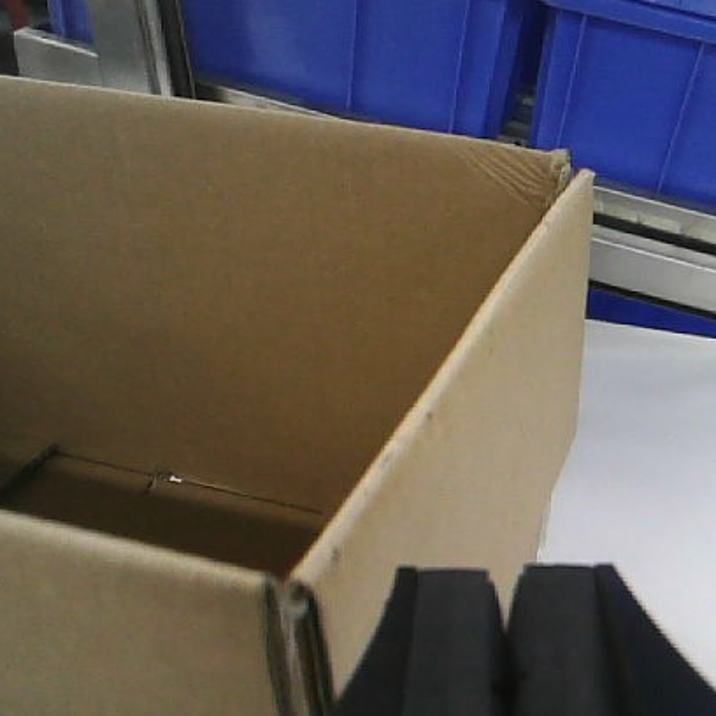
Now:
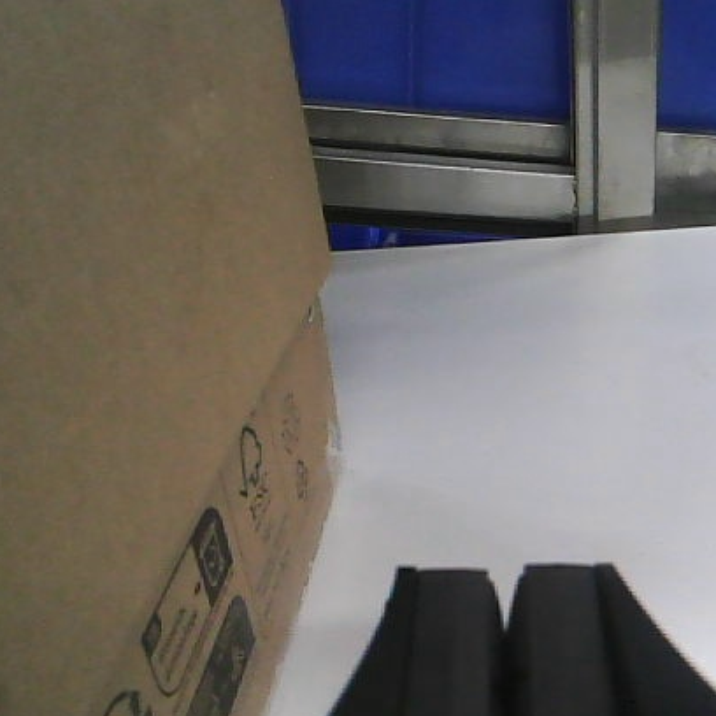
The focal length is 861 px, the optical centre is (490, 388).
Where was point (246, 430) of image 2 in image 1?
hidden
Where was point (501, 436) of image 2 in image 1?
[674, 570]
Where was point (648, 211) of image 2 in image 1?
out of view
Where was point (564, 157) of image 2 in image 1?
out of view
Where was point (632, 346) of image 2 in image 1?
out of view
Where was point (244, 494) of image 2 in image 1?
hidden
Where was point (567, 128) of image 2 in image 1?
out of view
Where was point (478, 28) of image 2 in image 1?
out of view
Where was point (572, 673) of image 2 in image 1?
on the gripper
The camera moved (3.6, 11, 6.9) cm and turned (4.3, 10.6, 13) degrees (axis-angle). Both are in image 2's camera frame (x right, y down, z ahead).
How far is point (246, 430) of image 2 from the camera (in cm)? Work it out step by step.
Same point in image 1: hidden, so can't triangulate
Estimated depth ≈ 28.2 cm
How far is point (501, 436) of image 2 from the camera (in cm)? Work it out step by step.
Same point in image 1: (674, 570)
Lens distortion: small
Corrected for the turn = (674, 570) rotated by (-4.3, -10.6, -13) degrees = (558, 604)
Disparity in y = 604 - 436 = 168 px
Pixels from centre = 604 - 388 = 216 px
Depth = (focal length * move down - pixels from centre * move ahead) / disparity = (861 * 11 - 216 * 6.9) / 168 = (9471 - 1490.4) / 168 = 7980.6 / 168 = 47.5 cm
